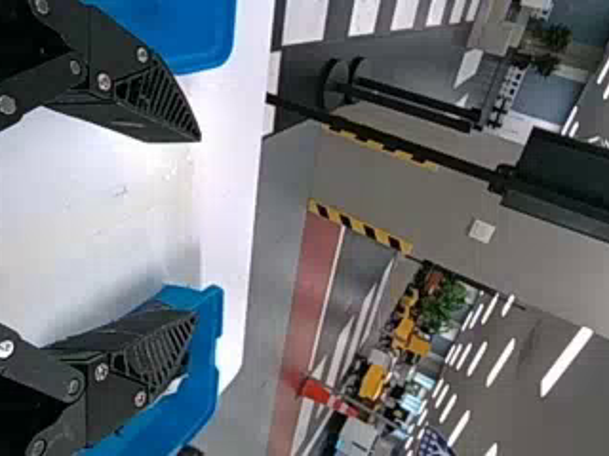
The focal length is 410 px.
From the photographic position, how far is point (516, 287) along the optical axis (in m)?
2.43

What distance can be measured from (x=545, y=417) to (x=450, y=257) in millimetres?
3230

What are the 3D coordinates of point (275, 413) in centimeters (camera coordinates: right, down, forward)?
(-30.9, 200.1, 446.6)

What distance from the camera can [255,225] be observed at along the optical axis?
2467mm

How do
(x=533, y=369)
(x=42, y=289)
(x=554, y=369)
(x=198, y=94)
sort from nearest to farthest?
(x=42, y=289)
(x=198, y=94)
(x=554, y=369)
(x=533, y=369)

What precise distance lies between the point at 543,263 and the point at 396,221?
35.72 inches

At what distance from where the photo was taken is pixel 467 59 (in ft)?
20.46

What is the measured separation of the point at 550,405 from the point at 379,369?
12.814 ft

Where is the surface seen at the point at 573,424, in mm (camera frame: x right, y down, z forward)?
(2661, 1954, 3843)

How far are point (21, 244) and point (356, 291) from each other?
5.36 m

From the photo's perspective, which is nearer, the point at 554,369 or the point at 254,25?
the point at 254,25

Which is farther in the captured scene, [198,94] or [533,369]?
[533,369]

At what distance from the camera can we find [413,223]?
8.578 ft

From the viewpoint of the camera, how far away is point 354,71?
2.71 m

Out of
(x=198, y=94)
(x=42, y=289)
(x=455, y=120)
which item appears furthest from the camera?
(x=455, y=120)

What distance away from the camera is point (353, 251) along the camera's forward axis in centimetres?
459.6

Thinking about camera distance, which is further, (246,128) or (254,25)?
(246,128)

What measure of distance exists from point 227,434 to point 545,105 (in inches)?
416.06

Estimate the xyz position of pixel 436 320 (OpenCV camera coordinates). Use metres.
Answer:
(3.536, 2.465, 10.740)

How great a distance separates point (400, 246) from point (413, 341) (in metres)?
7.61

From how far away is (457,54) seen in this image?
18.113 feet

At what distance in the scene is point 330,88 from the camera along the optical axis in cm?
249.9

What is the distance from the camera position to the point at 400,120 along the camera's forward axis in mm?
2732
